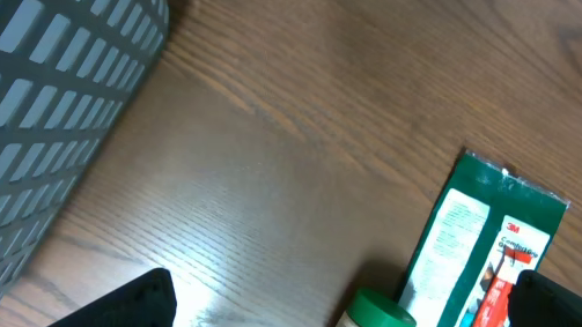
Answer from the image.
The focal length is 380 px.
Prompt: can you tell me if the green packet at (496, 214) is down or up from the grey slotted basket at (67, 12) in the picture?
Response: down

Prompt: Moving the grey slotted basket at (67, 12) so it sits at the green packet at (496, 214): farther from the camera, or closer to the camera?
Response: farther

Prompt: To get to the green packet at (496, 214) in this view, which way must the grey slotted basket at (67, 12) slide, left or right?
Response: right

